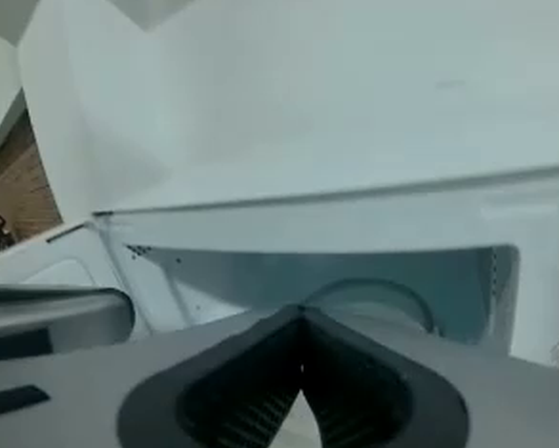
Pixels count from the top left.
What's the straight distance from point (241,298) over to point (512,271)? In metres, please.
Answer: 0.321 metres
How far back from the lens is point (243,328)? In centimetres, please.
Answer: 9.4 centimetres
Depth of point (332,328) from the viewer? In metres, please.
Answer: 0.095 metres
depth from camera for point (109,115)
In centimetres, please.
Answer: 50.2 centimetres
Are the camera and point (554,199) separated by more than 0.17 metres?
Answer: no
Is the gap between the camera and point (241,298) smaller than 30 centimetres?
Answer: no
